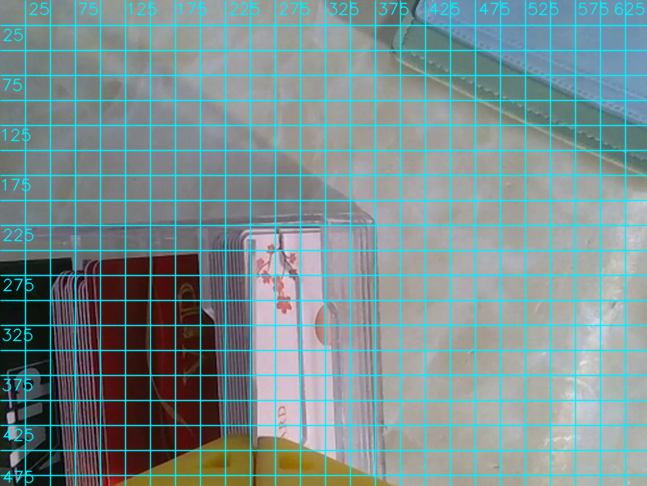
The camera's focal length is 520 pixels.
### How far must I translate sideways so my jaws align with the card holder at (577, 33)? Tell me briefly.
4.0 inches right.

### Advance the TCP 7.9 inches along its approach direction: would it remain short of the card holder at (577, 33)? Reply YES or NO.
NO

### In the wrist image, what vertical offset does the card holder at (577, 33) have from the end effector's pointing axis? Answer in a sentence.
It's 2.7 inches up.

